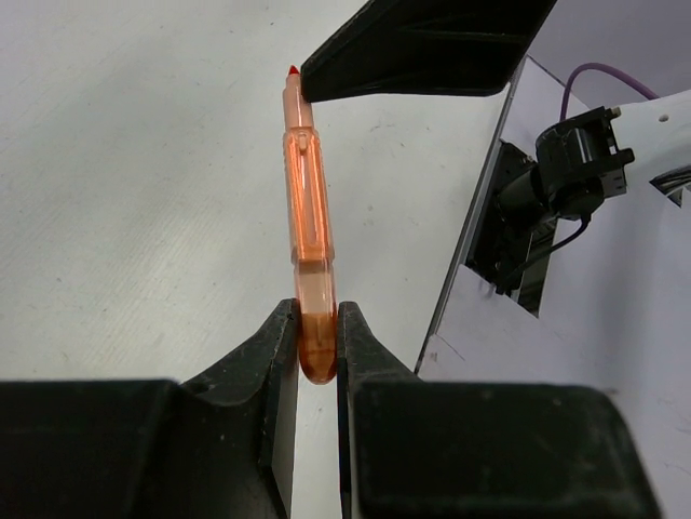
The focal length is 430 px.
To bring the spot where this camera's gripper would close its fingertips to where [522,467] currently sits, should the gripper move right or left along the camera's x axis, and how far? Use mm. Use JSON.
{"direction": "right", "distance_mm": 19}

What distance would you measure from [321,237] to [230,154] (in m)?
0.290

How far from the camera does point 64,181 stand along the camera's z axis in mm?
329

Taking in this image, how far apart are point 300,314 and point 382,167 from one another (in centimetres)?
35.9

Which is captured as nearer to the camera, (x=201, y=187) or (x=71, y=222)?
(x=71, y=222)

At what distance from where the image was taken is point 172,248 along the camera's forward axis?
0.346 m

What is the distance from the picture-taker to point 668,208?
679mm

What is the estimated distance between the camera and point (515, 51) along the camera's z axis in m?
0.150

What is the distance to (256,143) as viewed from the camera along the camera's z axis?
41.0cm

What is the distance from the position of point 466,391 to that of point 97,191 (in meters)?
0.370

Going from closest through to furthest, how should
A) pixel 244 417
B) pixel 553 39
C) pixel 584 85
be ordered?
pixel 244 417 → pixel 553 39 → pixel 584 85

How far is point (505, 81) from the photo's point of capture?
0.161m

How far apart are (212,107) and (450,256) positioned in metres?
0.287

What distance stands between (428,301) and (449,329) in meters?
0.036

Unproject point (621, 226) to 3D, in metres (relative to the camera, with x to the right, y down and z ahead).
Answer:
(0.415, -0.054, 0.613)

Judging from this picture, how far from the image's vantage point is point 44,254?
0.307 m

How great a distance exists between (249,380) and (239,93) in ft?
1.307

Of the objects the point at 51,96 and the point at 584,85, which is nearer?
the point at 51,96

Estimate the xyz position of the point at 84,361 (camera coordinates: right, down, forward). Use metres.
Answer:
(-0.178, 0.069, 0.297)

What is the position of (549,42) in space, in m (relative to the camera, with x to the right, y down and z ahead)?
(0.310, -0.323, 0.614)

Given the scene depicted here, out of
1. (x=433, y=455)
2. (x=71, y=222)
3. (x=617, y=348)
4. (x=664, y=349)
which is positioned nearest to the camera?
(x=433, y=455)

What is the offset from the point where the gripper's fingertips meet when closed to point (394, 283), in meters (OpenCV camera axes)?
(0.062, 0.003, 0.272)

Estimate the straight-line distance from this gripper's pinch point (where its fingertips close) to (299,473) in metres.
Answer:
0.233

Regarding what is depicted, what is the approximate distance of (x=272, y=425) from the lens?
0.259 ft

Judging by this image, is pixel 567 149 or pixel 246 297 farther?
pixel 567 149

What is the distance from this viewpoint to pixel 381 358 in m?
0.092

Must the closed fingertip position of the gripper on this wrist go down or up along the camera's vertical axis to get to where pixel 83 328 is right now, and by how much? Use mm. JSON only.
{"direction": "down", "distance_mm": 30}
